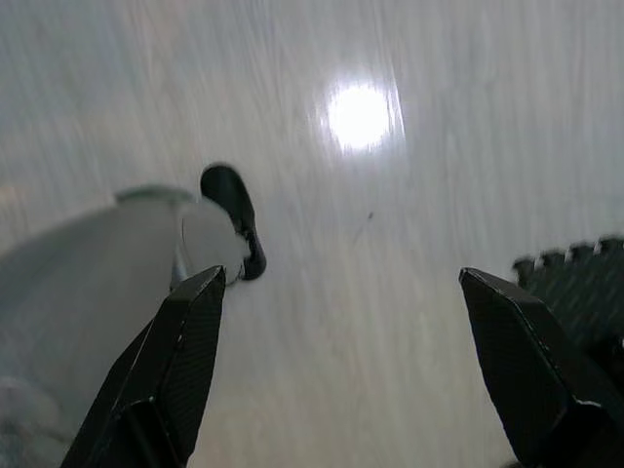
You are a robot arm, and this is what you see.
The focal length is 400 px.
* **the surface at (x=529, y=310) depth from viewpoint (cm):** 8
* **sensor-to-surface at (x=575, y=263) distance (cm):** 67
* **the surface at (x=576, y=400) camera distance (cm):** 6
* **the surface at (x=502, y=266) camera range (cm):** 66
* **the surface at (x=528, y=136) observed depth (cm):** 63
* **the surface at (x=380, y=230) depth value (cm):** 64
